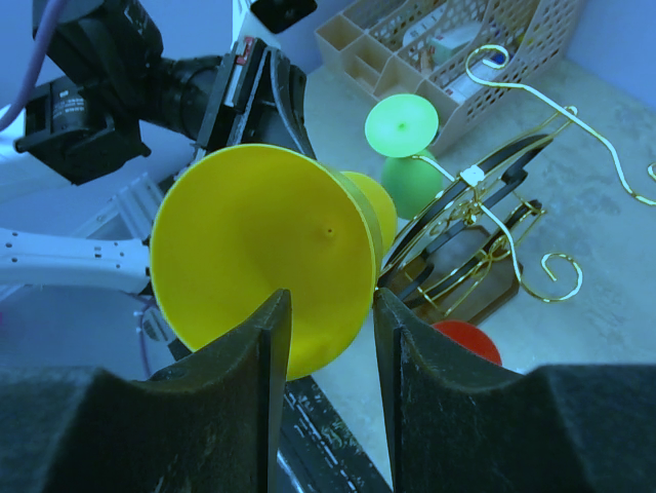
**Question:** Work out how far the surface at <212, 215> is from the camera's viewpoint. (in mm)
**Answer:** approximately 162 mm

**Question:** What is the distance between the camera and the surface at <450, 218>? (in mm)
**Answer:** approximately 416 mm

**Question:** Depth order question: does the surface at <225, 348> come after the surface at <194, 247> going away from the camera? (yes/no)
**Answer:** no

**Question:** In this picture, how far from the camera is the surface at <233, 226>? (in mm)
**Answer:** approximately 173 mm

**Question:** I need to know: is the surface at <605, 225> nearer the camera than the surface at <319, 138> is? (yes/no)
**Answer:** yes

